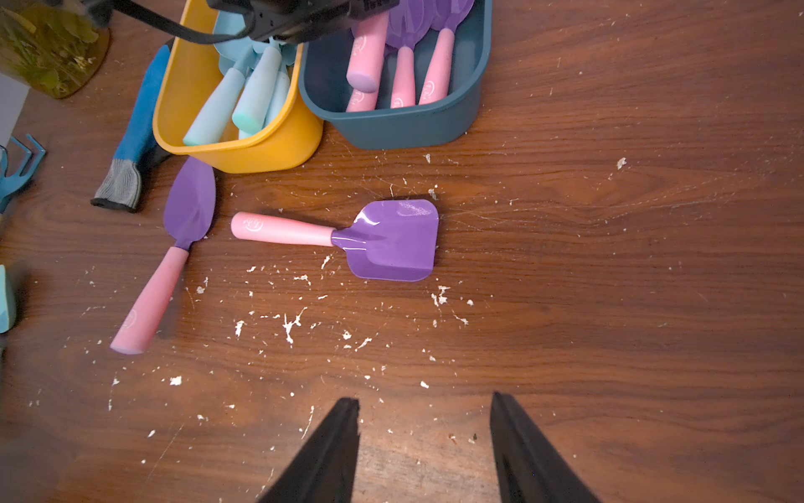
- The yellow plastic tub at (283, 145): how far in front of the fingers, along the direction the hand points?
- approx. 22.0 centimeters
- Where is the dark teal plastic tub at (431, 124) vertically relative to where my hand is pointing, in the wrist camera image?
- up 7.2 centimeters
- Please say if the yellow plastic tub at (283, 145) is on the left or right of the tool.
- left
- Where is the dark teal plastic tub at (431, 124) left-right relative to the gripper fingers, and how far?
- right 1.2 centimeters
- Still short of the dark teal plastic tub at (431, 124) after the jaws advance 11 centimeters straight ahead? Answer yes or no.
- yes
- Please report the up or down distance, in the wrist camera image, between the gripper's pointing line and the yellow plastic tub at (283, 145).
- up 5.3 centimeters
